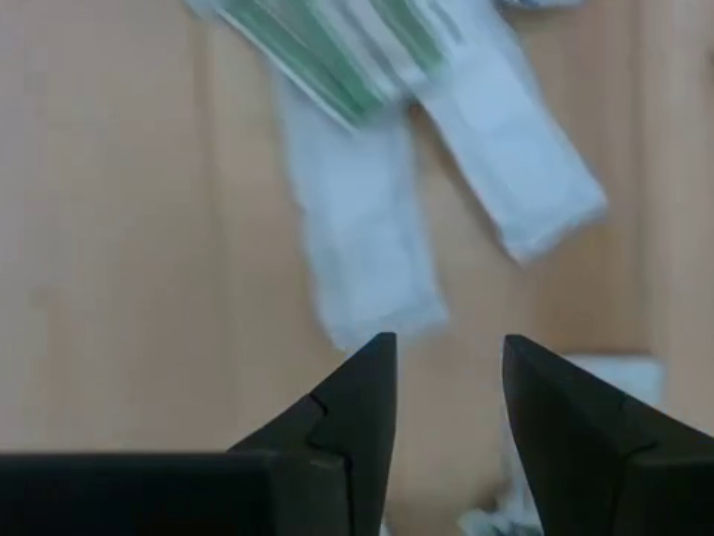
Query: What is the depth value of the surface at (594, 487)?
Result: 0.062 m
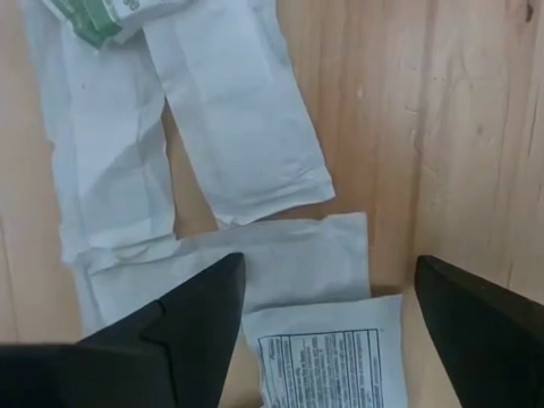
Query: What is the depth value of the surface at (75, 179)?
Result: 0.104 m
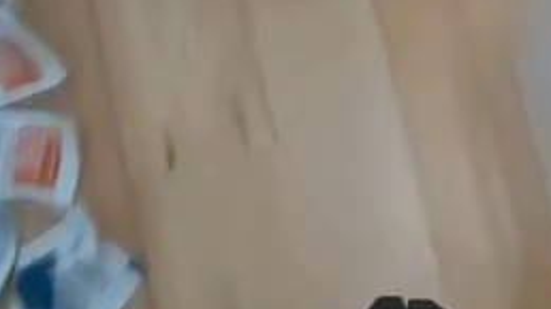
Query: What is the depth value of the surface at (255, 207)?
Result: 0.240 m
